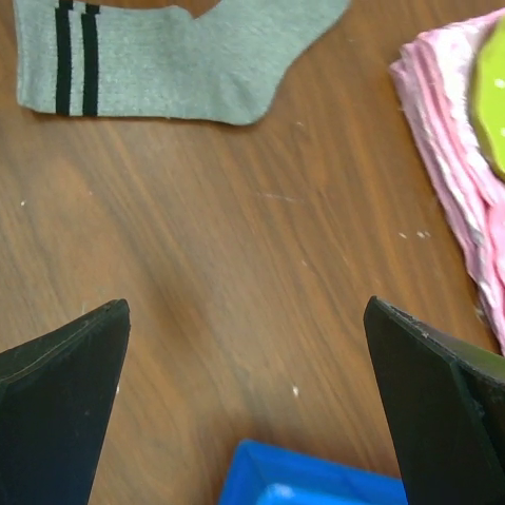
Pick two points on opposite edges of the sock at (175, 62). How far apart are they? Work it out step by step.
Physical size ≈ 20.9 cm
Edges: (19, 62), (291, 62)
Size in the image = 291 − 19 = 272 px
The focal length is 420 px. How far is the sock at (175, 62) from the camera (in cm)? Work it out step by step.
Distance = focal length × physical size ÷ size in the image = 420 × 20.9 ÷ 272 = 32.3 cm
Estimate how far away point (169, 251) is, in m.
0.321
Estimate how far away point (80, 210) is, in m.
0.306
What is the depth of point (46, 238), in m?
0.300
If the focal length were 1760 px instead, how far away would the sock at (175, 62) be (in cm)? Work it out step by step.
Distance = focal length × physical size ÷ size in the image = 1760 × 20.9 ÷ 272 = 135.2 cm
